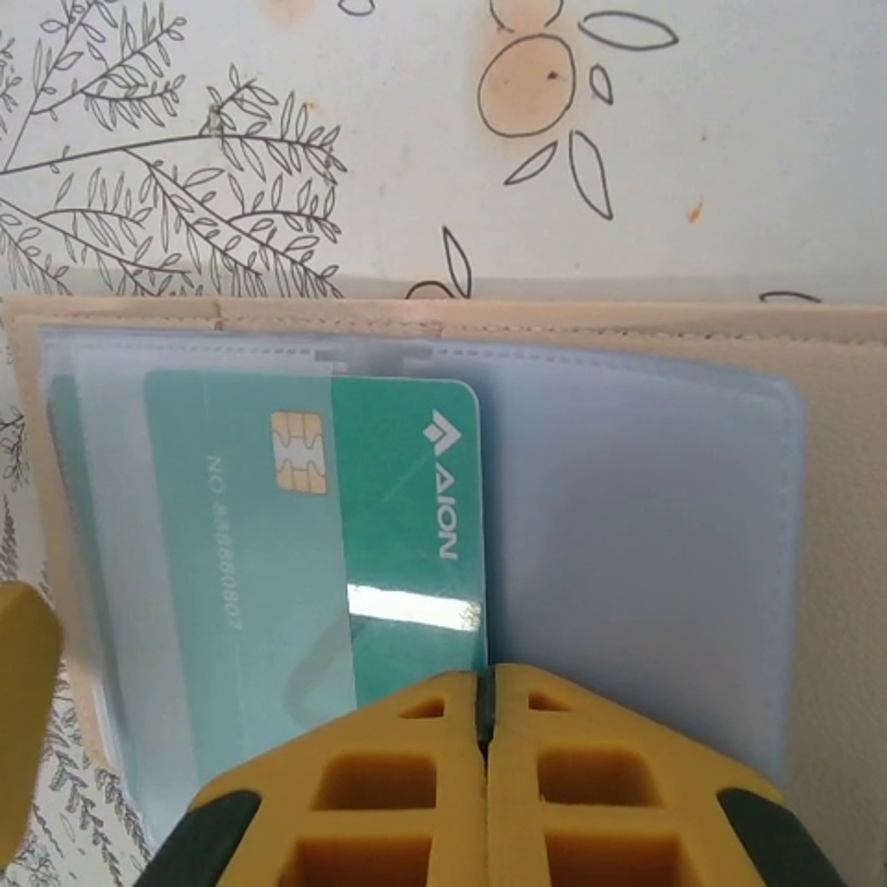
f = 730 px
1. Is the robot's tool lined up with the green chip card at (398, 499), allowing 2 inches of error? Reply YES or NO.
YES
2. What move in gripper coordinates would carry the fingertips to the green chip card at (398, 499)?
0.5 inches to the left, 0.8 inches up and 0.6 inches forward
